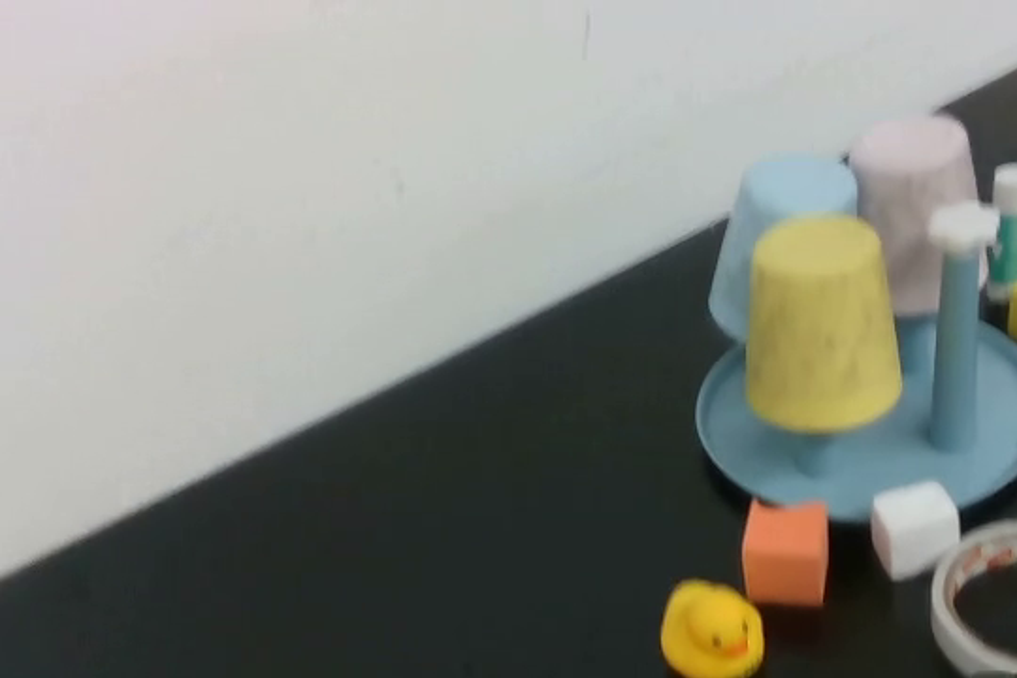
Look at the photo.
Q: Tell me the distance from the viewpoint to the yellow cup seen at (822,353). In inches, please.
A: 21.4 in
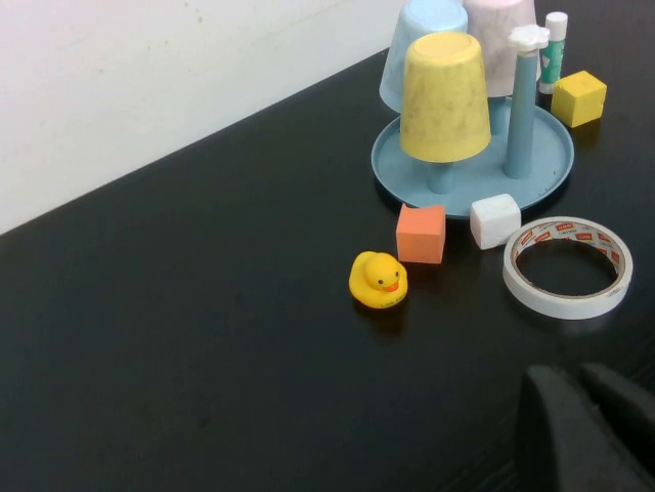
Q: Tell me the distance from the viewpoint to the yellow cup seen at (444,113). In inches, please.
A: 20.1 in
